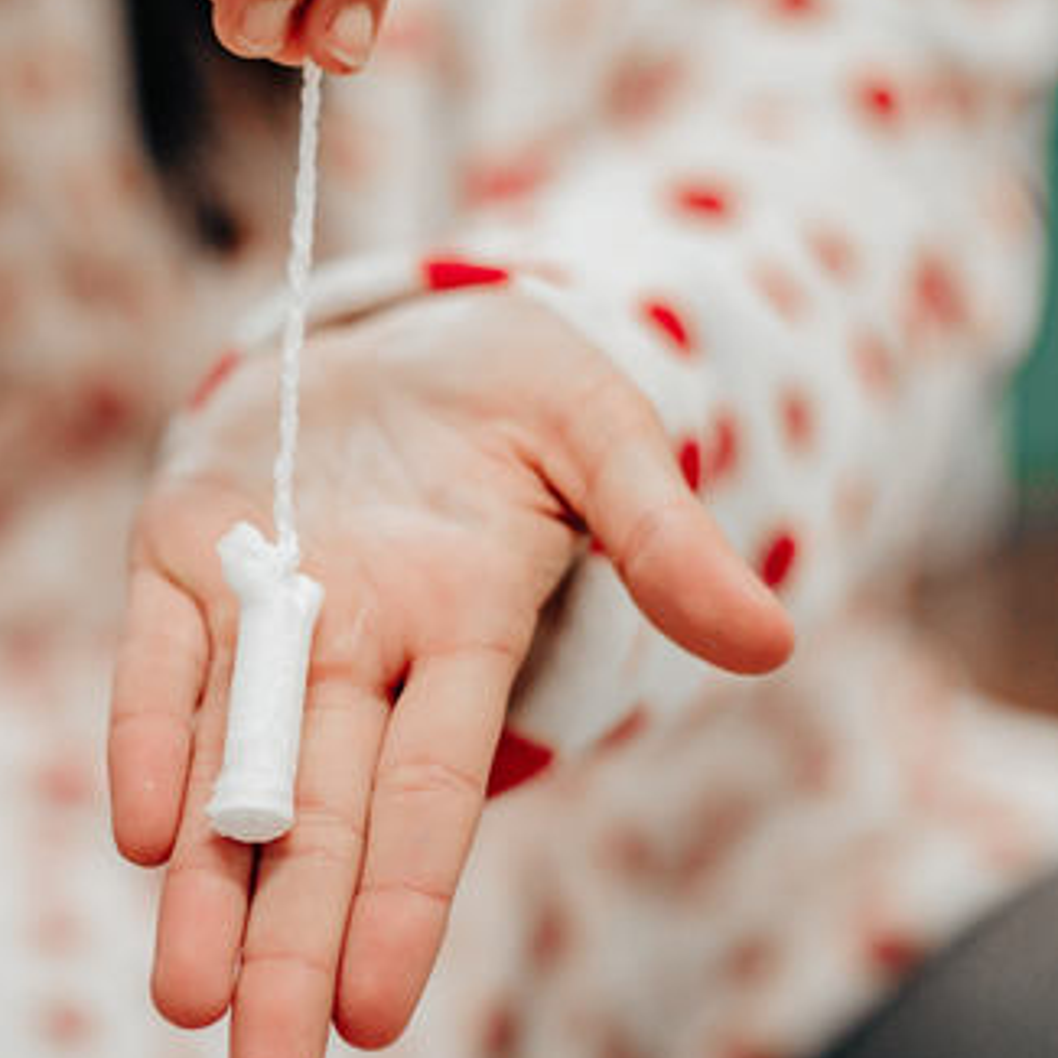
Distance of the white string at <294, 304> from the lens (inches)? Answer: I'd estimate 15.3 inches.
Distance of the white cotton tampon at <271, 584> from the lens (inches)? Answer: I'd estimate 14.7 inches.
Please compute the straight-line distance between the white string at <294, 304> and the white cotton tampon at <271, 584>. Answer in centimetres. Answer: Roughly 5.5 centimetres.
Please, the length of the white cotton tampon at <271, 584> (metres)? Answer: 0.137 metres.
